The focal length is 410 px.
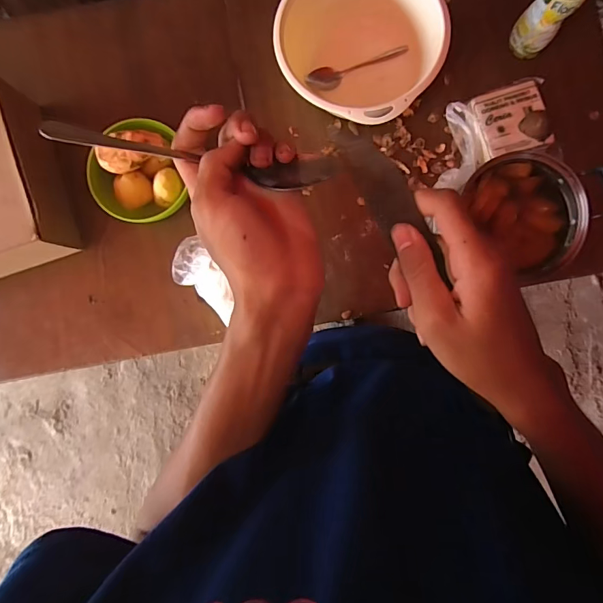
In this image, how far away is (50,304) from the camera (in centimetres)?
71.7

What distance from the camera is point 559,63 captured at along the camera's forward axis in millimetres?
635

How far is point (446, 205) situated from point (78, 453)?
1.62m

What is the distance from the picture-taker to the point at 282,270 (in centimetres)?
23.5

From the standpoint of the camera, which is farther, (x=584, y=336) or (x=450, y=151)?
(x=584, y=336)

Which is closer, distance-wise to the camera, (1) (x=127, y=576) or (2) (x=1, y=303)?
(1) (x=127, y=576)

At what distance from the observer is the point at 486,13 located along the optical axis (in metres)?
0.66

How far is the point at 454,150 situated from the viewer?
0.66m

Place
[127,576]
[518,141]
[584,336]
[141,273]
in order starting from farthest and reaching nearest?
[584,336] → [141,273] → [518,141] → [127,576]

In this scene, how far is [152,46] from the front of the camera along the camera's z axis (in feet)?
2.30

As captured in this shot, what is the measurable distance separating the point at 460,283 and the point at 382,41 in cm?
59.8

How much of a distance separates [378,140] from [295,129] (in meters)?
0.14

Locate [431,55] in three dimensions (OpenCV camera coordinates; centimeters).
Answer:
(19.4, -36.6, 58.7)

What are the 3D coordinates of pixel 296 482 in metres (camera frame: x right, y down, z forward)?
(-0.002, 0.112, 0.265)

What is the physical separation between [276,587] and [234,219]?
0.578 ft

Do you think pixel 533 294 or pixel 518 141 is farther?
pixel 533 294

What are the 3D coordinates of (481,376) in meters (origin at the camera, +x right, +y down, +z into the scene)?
(0.104, 0.043, 0.235)

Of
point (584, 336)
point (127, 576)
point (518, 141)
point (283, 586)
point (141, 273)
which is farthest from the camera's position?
point (584, 336)

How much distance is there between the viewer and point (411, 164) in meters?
0.67

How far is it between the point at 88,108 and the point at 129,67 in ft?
0.35

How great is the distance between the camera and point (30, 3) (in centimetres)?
98.6

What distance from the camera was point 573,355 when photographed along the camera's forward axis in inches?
53.15

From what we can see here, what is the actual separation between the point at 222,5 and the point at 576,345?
141.2 cm
